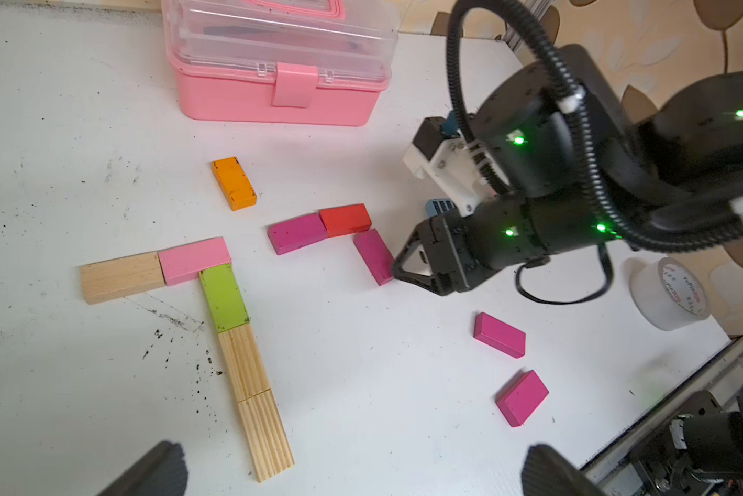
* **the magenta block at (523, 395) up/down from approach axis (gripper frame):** 20.3 centimeters down
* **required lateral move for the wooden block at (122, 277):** left
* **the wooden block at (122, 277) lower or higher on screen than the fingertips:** higher
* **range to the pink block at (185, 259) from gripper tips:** 28.8 centimeters
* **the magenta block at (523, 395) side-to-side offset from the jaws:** 18.0 centimeters right
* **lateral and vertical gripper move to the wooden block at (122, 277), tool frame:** 20.3 centimeters left and 6.1 centimeters down
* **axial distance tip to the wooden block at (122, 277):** 20.4 centimeters
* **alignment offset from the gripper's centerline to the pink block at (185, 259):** 16.0 centimeters left and 5.9 centimeters down
